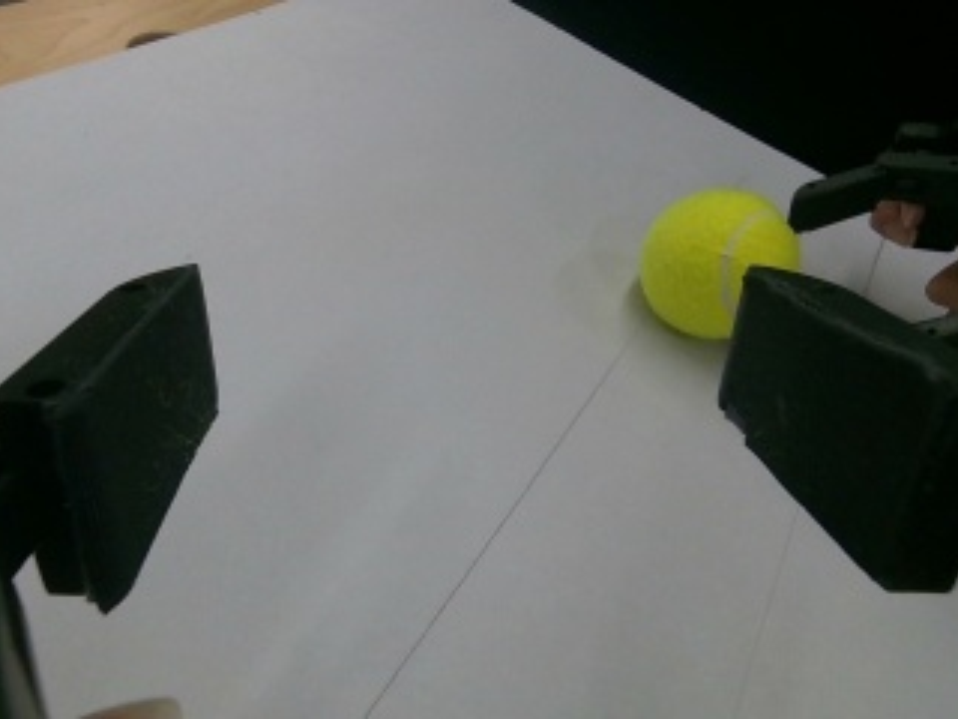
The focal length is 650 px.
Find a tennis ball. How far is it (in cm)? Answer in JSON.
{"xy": [719, 232], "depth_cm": 26.7}
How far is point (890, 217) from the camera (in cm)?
30.1
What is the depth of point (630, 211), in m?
0.369
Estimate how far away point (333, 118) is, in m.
0.352
